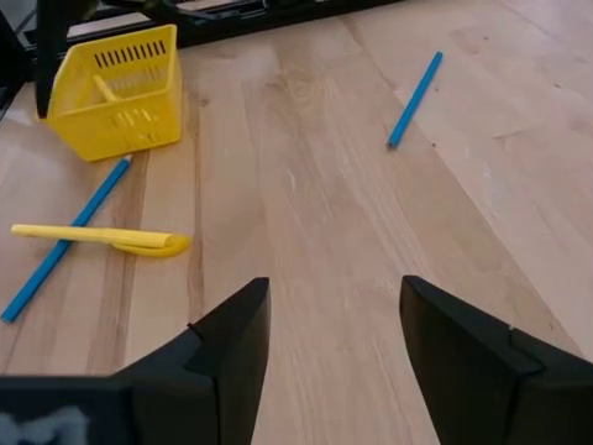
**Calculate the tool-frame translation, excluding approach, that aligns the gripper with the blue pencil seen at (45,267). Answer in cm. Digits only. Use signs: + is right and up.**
[-18.6, -7.0]

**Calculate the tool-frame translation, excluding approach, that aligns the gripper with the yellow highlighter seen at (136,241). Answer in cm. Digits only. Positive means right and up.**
[-11.8, -4.9]

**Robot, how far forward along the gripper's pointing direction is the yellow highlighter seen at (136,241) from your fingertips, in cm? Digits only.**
14.9

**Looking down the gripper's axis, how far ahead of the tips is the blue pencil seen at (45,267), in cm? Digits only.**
15.2

